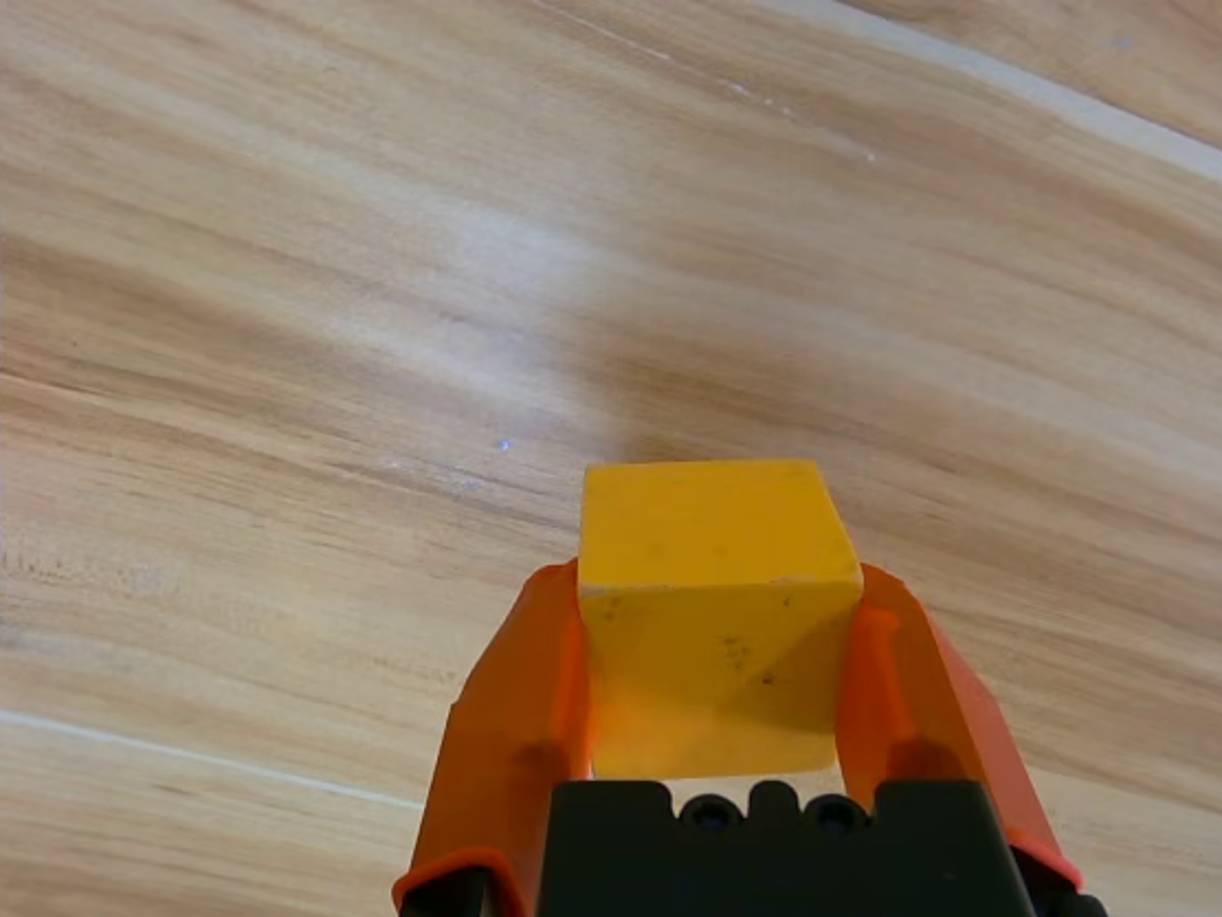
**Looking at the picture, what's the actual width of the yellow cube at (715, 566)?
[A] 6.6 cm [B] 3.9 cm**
[B] 3.9 cm

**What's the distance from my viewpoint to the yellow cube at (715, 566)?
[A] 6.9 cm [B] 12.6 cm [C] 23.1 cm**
[B] 12.6 cm

